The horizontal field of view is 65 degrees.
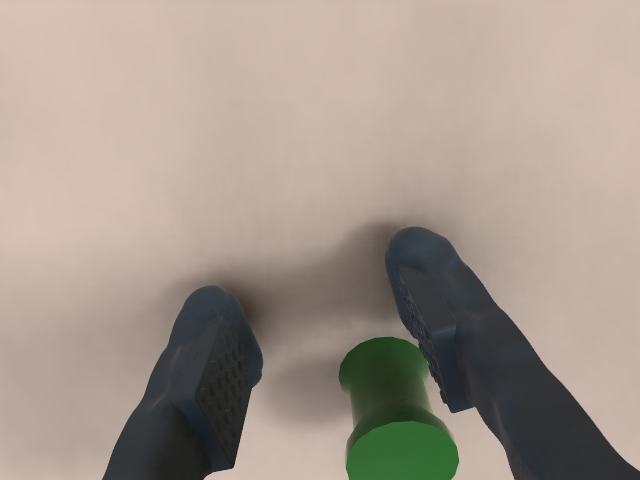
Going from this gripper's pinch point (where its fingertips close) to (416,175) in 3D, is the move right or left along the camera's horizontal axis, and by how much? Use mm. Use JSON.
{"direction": "right", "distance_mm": 25}

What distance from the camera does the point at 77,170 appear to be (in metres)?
0.127

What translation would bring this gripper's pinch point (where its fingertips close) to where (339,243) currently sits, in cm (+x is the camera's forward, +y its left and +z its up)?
(0.2, -0.5, 1.7)

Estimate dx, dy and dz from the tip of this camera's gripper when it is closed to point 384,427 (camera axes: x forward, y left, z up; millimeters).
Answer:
(-16, -15, -27)

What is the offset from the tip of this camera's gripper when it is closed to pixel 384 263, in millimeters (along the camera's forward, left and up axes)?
(4, -18, 11)

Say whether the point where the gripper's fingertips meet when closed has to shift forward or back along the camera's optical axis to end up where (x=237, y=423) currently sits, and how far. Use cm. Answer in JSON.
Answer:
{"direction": "back", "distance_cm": 1.9}

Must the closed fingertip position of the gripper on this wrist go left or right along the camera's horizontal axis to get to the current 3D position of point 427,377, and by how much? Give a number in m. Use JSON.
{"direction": "right", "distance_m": 0.033}

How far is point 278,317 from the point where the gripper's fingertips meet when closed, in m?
0.017

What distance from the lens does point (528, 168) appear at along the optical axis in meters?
0.129

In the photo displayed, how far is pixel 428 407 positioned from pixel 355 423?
0.020m

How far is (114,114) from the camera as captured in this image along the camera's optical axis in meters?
0.121

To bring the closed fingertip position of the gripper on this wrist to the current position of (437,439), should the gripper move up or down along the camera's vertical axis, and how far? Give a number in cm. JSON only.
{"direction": "down", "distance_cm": 3.0}

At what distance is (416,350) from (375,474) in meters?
0.039

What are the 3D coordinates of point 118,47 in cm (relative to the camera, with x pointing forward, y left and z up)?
(11.5, 4.6, 4.4)

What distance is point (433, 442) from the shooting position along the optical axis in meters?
0.121

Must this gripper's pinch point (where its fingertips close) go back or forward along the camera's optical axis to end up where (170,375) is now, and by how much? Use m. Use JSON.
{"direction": "back", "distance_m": 0.025}

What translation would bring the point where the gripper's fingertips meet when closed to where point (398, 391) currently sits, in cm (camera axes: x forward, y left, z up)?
(-0.3, -2.0, -2.2)

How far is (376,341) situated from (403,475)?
37mm

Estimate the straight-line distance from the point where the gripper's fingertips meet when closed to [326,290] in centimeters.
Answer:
0.8

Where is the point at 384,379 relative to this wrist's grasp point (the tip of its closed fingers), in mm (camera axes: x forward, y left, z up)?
(2, -17, -20)
